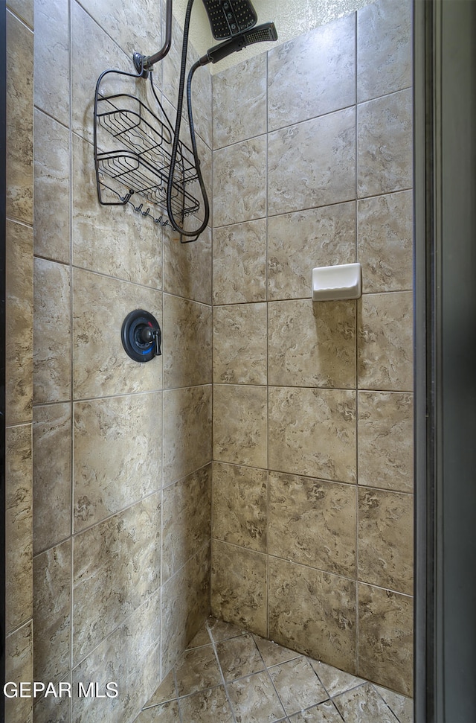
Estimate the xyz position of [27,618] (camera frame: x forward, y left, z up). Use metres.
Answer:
(0.61, 0.40, -0.48)

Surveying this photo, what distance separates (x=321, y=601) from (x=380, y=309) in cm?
108

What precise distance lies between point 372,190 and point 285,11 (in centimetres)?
87

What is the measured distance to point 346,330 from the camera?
1160 millimetres

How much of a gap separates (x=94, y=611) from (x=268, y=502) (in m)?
0.67

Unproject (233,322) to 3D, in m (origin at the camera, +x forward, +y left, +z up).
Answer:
(1.37, 0.02, 0.17)

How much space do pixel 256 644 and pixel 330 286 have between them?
1.40 meters

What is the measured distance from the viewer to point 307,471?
4.00 feet

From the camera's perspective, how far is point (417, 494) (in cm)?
38

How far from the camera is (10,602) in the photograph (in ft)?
1.90

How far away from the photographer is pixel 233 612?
135 cm

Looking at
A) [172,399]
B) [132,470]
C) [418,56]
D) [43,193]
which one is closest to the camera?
[418,56]

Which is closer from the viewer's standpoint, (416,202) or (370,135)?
(416,202)

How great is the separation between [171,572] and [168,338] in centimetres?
83

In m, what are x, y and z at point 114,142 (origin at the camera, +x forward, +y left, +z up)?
(0.90, 0.35, 0.61)

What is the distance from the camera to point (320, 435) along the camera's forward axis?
1200mm

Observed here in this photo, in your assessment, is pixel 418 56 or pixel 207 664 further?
pixel 207 664

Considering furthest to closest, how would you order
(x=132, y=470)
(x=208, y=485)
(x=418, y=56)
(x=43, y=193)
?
(x=208, y=485) > (x=132, y=470) > (x=43, y=193) > (x=418, y=56)

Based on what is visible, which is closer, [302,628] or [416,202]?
[416,202]

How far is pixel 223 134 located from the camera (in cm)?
138

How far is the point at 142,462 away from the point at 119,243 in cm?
66

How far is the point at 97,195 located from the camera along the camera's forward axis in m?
0.85

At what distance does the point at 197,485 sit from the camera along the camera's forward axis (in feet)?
4.28
